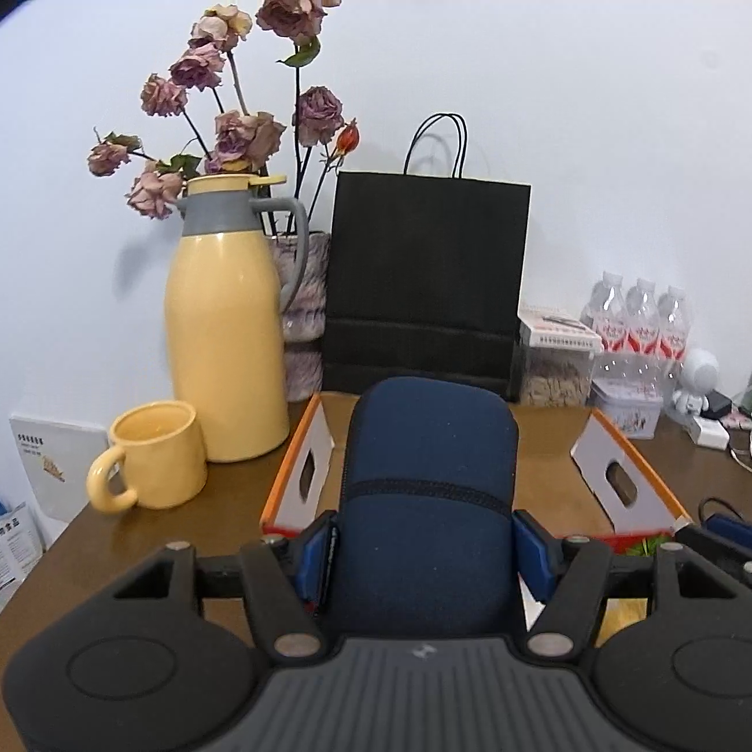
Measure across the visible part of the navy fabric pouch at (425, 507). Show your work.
Physical size: about 5.6 cm
Edge pixels: (339, 506), (510, 508)
Size in the image = sqrt((510 - 339)^2 + (508 - 506)^2) = 171 px
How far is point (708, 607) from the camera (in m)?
0.061
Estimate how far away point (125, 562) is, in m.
0.291
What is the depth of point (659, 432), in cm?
60.9
